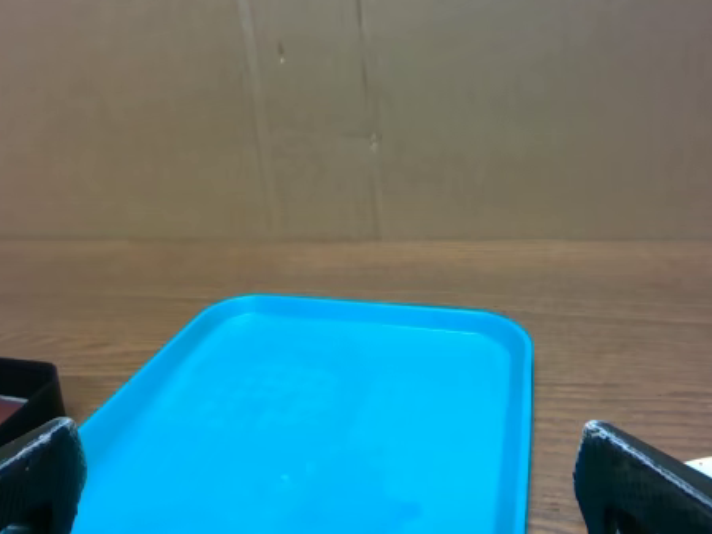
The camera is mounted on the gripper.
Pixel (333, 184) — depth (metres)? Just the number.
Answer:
0.638
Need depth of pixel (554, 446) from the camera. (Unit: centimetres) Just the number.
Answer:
32.6
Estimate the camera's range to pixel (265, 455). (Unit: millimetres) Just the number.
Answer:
341
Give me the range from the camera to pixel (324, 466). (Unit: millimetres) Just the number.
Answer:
328
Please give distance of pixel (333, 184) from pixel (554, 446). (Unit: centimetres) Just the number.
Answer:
40.7
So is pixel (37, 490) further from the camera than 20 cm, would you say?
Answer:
Nope.
